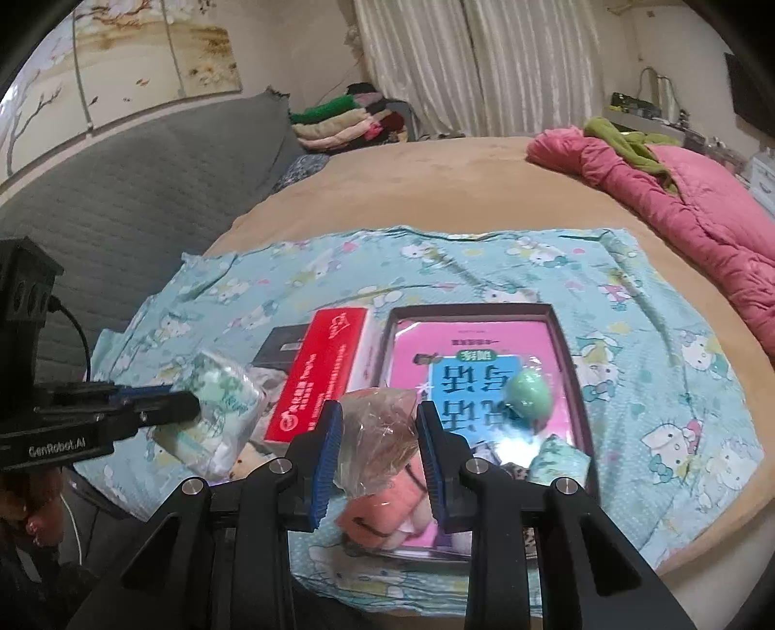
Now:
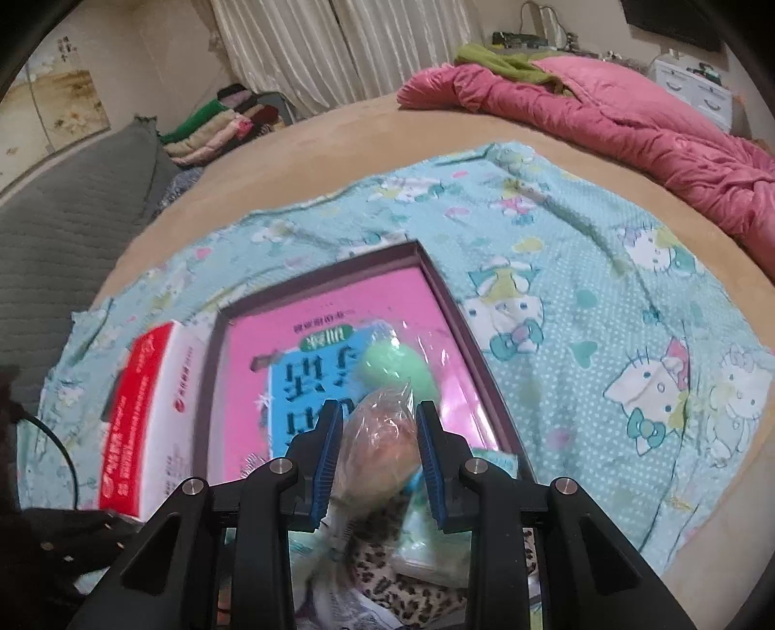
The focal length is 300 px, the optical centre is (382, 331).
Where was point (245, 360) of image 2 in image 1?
[409, 354]
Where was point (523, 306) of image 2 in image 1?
[608, 370]
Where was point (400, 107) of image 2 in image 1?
[527, 158]
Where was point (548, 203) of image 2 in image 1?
[638, 298]
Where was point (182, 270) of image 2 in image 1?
[328, 255]
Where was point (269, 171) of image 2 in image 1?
[408, 188]
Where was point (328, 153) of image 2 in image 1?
[466, 189]
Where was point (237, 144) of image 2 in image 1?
[365, 144]
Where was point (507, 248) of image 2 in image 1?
[604, 326]
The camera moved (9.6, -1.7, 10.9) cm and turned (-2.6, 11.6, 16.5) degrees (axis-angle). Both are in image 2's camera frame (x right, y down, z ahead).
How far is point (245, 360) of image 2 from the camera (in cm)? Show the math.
In image 1: (409, 354)
Lens distortion: too large to triangulate
Depth by eye ≈ 27.2 cm
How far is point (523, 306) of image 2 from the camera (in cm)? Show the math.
In image 1: (608, 370)
Lens distortion: too large to triangulate
Depth by eye ≈ 22.8 cm
